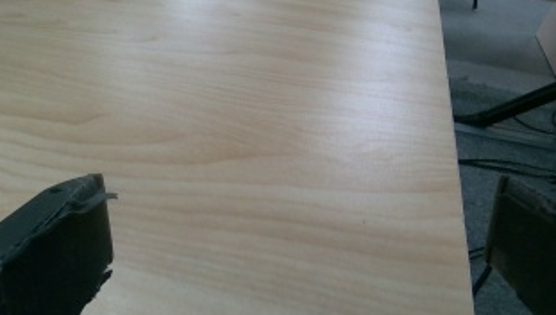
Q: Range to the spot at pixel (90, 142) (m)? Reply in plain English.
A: The depth of the spot at pixel (90, 142) is 0.205 m.
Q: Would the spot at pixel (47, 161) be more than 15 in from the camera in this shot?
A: no
